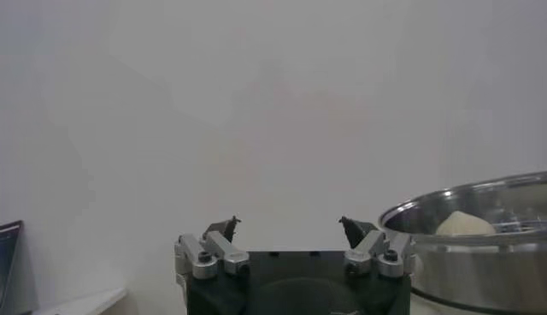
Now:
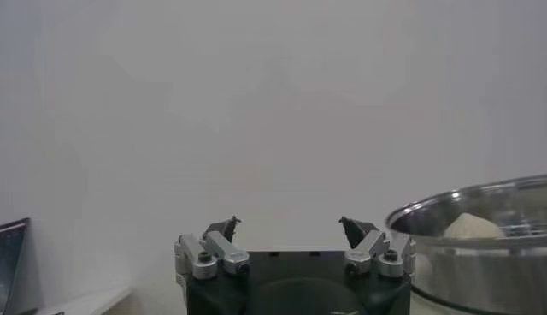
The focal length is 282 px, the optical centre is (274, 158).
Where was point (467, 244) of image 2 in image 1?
[459, 241]
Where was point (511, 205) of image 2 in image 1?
[501, 202]
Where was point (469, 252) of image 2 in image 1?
[460, 248]
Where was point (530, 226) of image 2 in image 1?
[520, 223]
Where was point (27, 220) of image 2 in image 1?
[21, 223]
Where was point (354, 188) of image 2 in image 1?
[349, 188]
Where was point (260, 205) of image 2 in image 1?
[255, 205]
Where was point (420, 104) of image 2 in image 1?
[413, 104]
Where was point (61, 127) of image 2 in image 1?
[54, 128]
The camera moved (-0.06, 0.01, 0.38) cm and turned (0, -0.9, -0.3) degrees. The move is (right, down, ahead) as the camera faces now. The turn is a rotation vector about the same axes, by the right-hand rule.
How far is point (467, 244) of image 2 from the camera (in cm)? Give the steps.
Same point in image 1: (459, 241)
Lens distortion: small
Corrected for the turn = (459, 241) rotated by (0, 0.9, 0.3) degrees = (465, 243)
Shift in x = 465 - 467 = -2 px, too small to triangulate
Estimated depth ≈ 26.0 cm
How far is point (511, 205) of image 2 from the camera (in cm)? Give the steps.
Same point in image 1: (501, 202)
Lens distortion: small
Corrected for the turn = (501, 202) rotated by (0, 0.9, 0.3) degrees = (508, 204)
Shift in x = 508 - 511 = -3 px, too small to triangulate
Estimated depth ≈ 43.9 cm
